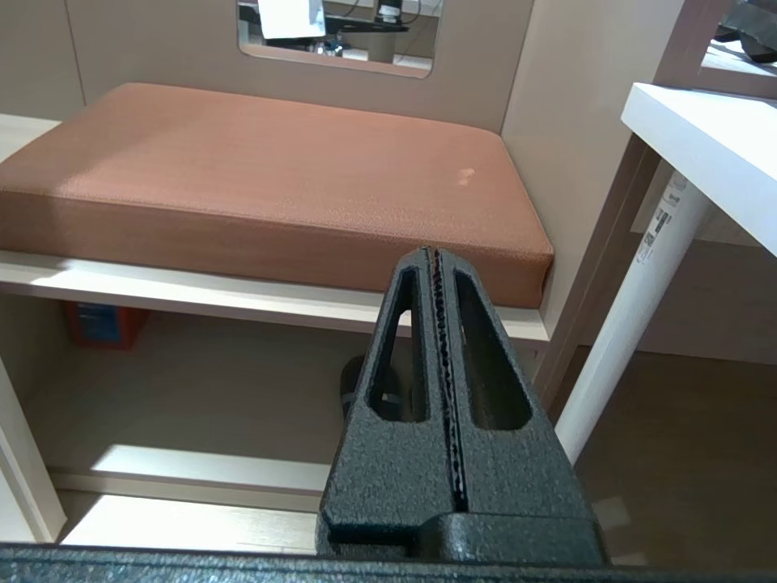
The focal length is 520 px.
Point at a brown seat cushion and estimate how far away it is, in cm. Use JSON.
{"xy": [189, 179], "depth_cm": 63.0}
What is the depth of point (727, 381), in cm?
119.9
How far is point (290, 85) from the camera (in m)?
0.911
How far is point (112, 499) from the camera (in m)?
0.811
